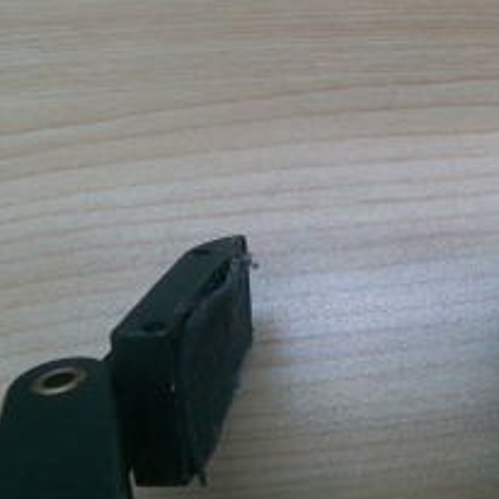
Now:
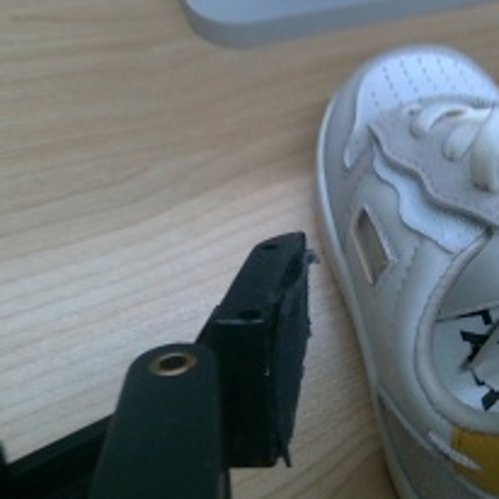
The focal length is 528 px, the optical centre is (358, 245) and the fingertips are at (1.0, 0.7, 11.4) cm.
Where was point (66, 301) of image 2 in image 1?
[460, 199]
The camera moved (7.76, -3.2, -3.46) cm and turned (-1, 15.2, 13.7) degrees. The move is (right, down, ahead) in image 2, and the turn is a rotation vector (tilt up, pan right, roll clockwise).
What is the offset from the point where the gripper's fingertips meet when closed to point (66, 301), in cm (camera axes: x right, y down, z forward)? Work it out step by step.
Same point in image 1: (460, 199)
Lens distortion: small
With the camera's turn undone = (460, 199) rotated by (1, -15.2, -13.7) degrees = (305, 184)
Parallax in x = 305 - 66 = 239 px
Pixels from centre = 305 - 358 = -53 px
Depth = (focal length · move right - pixels from centre · move ahead) / parallax = (528 · 7.76 - (-53) · (-3.46)) / 239 = (4097.28 - 183.38) / 239 = 3913.9 / 239 = 16.4 cm
Right of the camera = (x - centre x) · depth / focal length = (66 - 358) · 16.4 / 528 = -9.1 cm
Down from the camera = (y - centre y) · depth / focal length = (301 - 245) · 16.4 / 528 = 1.7 cm
Offset = (right, down, depth) - fingertips = (-9.1, 1.7, 16.4) - (1.0, 0.7, 11.4) = (-10.1, 1.0, 5.0) cm
Between the fingers? no
